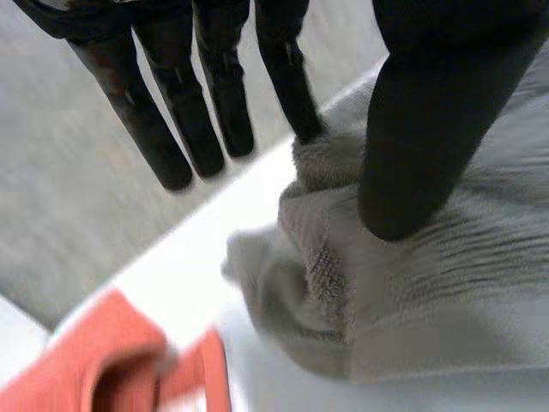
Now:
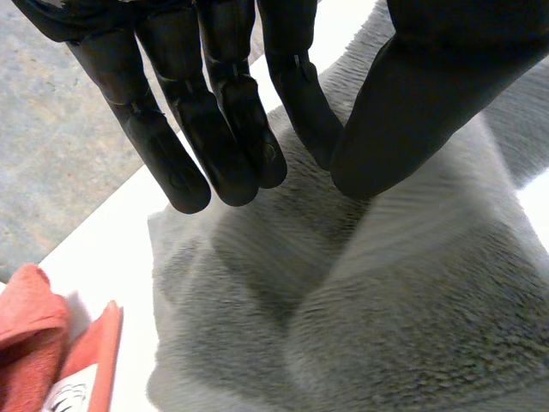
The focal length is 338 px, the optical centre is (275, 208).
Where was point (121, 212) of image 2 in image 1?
[178, 251]
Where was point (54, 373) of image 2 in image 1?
[155, 396]
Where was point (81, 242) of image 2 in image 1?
[132, 281]
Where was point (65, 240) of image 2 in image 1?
[109, 281]
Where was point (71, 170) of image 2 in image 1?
[127, 210]
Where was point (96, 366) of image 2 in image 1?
[204, 388]
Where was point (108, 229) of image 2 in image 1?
[166, 267]
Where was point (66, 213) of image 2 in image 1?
[114, 253]
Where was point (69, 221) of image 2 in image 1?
[115, 262]
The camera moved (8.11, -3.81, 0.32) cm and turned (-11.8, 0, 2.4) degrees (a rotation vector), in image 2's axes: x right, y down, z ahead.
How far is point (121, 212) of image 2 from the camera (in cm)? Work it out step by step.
In image 1: (178, 251)
Lens distortion: small
Corrected for the turn = (178, 251) rotated by (11.8, 0, -2.4) degrees = (179, 185)
Shift in x = 179 - 121 = 58 px
Pixels from centre = 179 - 275 = -96 px
Depth = (focal length * move right - pixels from centre * move ahead) / shift = (338 * 8.11 - (-96) * 0.32) / 58 = (2741.18 - (-30.72)) / 58 = 2771.9 / 58 = 47.8 cm
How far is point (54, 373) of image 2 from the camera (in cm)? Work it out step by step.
In image 1: (155, 396)
Lens distortion: small
Corrected for the turn = (155, 396) rotated by (11.8, 0, -2.4) degrees = (171, 317)
Shift in x = 171 - 54 = 117 px
Pixels from centre = 171 - 275 = -104 px
Depth = (focal length * move right - pixels from centre * move ahead) / shift = (338 * 8.11 - (-104) * 0.32) / 117 = (2741.18 - (-33.28)) / 117 = 2774.46 / 117 = 23.7 cm
